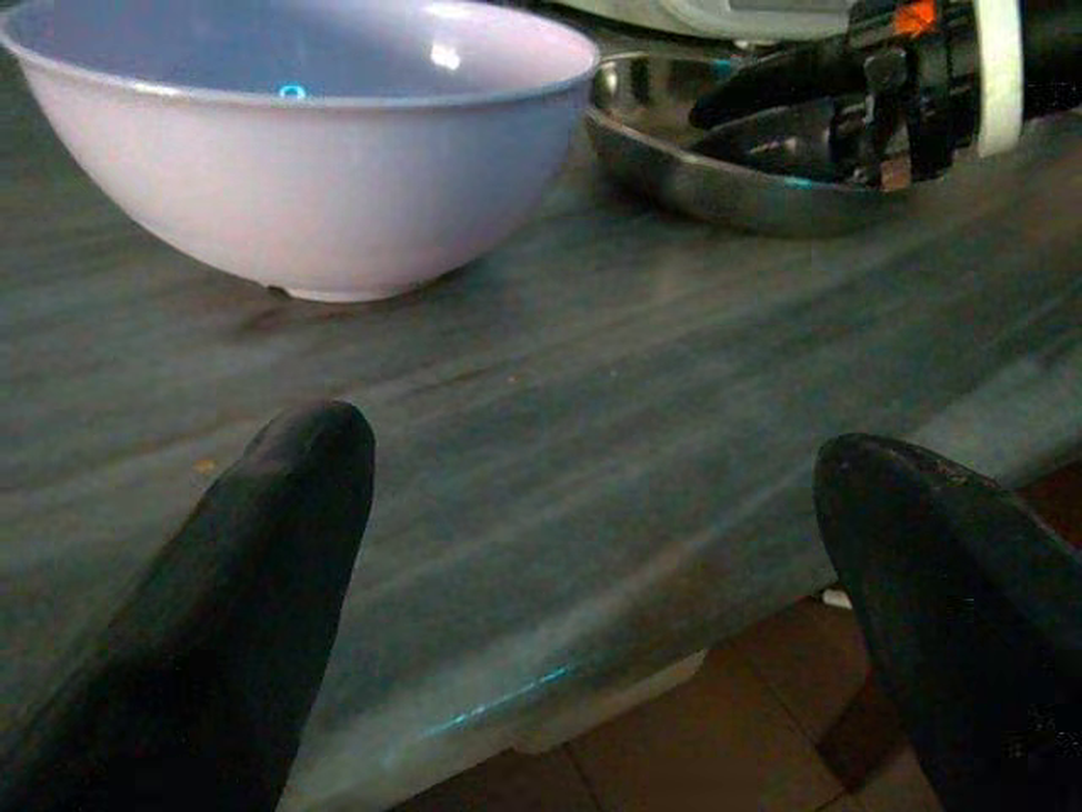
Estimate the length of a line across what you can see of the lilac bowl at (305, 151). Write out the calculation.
Actual span ~ 12.5 cm
Opposite edges: (68, 151), (567, 151)
Span in pixels = 567 - 68 = 499 px
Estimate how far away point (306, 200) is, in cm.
15.6
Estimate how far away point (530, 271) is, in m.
0.236
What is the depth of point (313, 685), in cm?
7.8
